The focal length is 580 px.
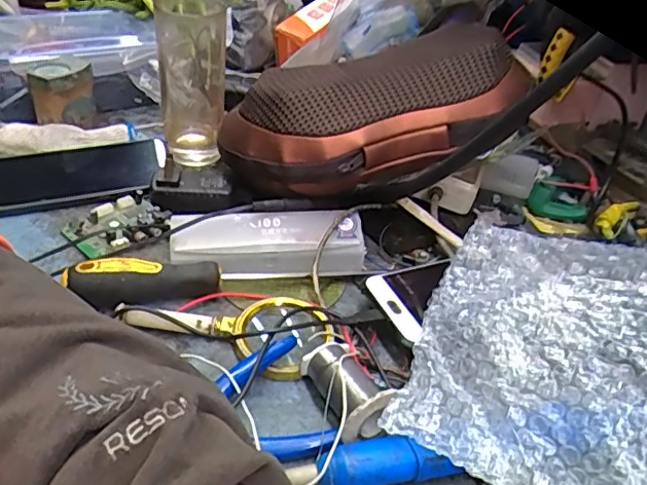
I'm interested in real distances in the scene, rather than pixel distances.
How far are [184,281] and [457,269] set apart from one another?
0.659 ft

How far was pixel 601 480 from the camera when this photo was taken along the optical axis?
29.7 centimetres

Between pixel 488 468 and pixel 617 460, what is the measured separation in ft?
0.212

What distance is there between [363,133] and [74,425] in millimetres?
310

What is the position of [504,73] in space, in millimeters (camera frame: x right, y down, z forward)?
(142, -133, 456)

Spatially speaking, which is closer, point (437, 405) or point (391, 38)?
point (437, 405)

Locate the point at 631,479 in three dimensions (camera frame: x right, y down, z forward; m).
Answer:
(0.156, 0.120, 0.294)

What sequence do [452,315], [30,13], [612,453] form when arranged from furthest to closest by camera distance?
[30,13], [452,315], [612,453]

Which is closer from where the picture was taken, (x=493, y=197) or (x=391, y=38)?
(x=493, y=197)

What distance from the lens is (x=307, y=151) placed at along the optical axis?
0.458m

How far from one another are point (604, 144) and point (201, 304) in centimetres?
43.3

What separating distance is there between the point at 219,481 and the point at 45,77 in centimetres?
47.8

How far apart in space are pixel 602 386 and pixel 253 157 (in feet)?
1.024

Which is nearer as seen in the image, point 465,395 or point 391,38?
point 465,395

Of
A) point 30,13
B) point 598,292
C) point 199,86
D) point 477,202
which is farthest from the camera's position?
point 30,13

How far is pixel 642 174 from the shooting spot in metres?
0.569

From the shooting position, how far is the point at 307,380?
388mm

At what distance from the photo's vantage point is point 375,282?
449 mm

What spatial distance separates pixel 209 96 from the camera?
636mm

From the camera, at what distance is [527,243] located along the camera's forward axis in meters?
0.402

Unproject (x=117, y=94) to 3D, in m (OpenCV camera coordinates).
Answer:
(-0.243, -0.175, 0.686)

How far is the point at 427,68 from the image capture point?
0.457 metres

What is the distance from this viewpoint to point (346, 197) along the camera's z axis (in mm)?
483
